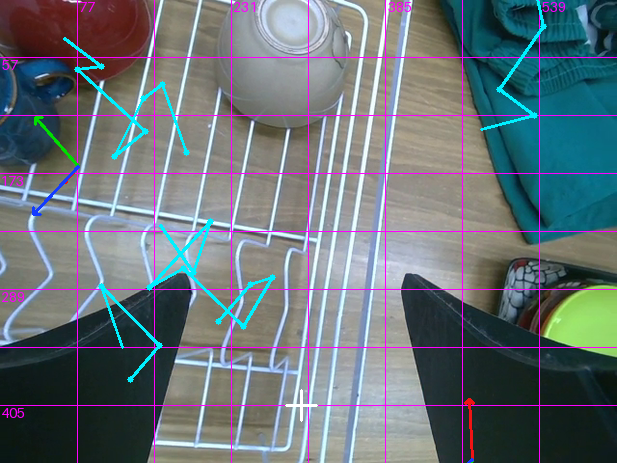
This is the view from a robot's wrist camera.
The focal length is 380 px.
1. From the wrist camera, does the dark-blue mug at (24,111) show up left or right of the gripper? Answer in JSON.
{"result": "left"}
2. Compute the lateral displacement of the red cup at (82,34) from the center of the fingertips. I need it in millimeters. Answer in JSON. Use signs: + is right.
{"right_mm": -150}
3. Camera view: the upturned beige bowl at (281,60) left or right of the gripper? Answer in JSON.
{"result": "left"}
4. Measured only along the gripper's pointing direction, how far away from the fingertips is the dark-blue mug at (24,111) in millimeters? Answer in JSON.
{"result_mm": 128}
